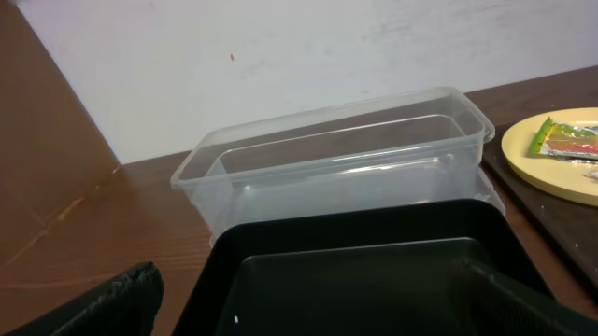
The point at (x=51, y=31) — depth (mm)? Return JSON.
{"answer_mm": 572}

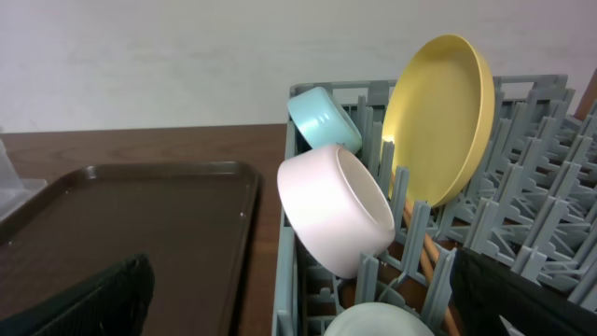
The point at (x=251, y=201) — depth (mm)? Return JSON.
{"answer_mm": 394}

